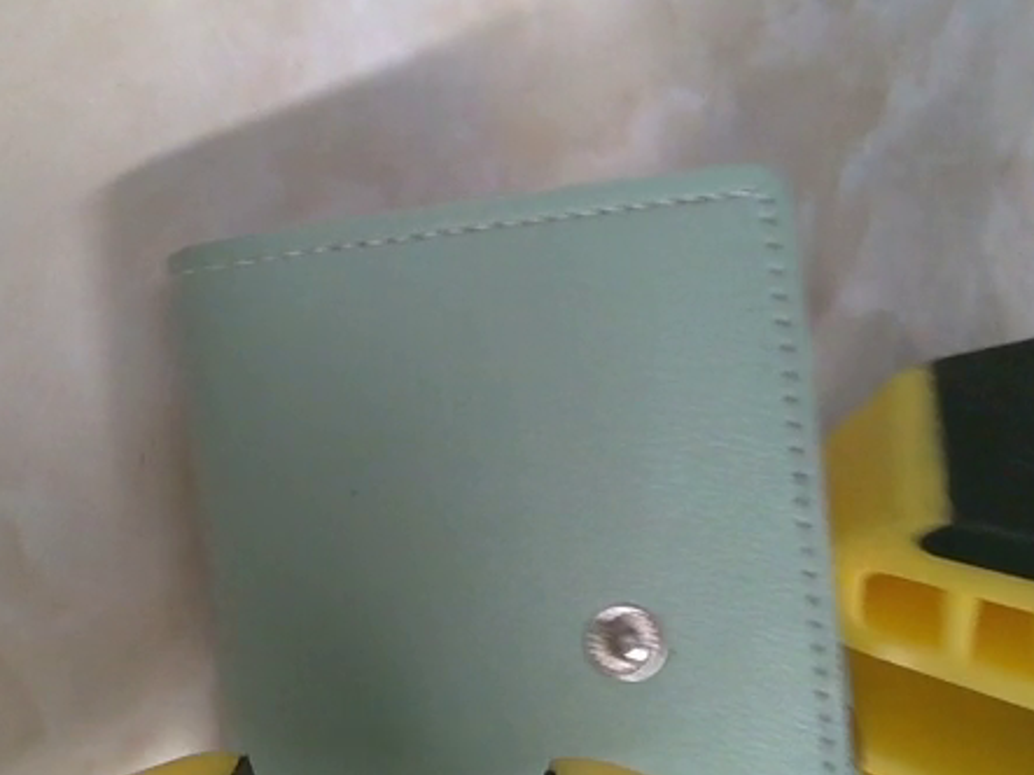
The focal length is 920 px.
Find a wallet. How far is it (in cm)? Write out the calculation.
Pixel: (507, 451)
Edges: (221, 640), (829, 567)
Apparent span = √((829 − 221)² + (640 − 567)²) = 612 px
Physical span ≈ 7.0 cm
Depth = focal length × physical span ÷ apparent span = 920 × 7.0 ÷ 612 = 10.5 cm
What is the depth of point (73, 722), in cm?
11.2
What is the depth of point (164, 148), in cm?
11.5
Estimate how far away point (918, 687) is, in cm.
13.1
